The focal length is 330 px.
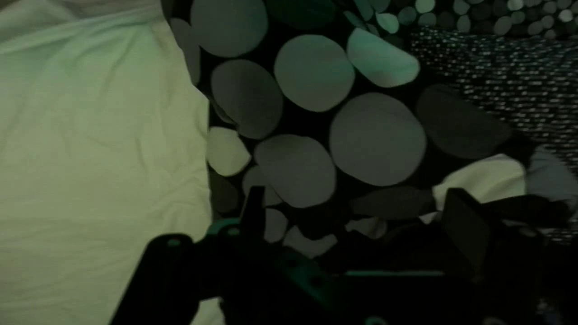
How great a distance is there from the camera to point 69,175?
597 millimetres

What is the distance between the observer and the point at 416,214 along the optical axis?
497mm

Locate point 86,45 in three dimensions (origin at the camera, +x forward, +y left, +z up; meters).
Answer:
(0.558, 0.343, 0.200)

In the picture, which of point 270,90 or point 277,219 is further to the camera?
point 277,219

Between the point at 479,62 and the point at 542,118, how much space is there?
11.3cm

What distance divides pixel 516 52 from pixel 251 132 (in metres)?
0.378

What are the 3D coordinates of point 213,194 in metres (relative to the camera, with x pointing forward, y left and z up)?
(0.609, 0.143, -0.057)

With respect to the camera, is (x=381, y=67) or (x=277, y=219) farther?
(x=277, y=219)

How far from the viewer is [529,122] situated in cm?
44.8

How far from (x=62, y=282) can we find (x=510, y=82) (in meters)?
0.851

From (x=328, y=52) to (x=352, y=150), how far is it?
0.129 metres

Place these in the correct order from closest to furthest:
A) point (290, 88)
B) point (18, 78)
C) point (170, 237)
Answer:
point (170, 237)
point (290, 88)
point (18, 78)

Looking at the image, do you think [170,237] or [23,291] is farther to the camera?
[23,291]

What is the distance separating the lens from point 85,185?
606 mm

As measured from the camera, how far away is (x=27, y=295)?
25.74 inches

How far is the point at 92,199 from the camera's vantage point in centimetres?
61.8

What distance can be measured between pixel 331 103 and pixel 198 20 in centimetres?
20.2

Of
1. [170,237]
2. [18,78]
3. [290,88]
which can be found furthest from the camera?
[18,78]

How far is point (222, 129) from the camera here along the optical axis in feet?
1.762

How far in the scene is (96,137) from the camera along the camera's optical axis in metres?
0.578

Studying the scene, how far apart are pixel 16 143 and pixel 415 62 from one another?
0.657 metres

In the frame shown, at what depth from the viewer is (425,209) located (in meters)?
0.481

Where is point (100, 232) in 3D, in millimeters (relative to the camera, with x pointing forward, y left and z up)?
(641, 368, -133)
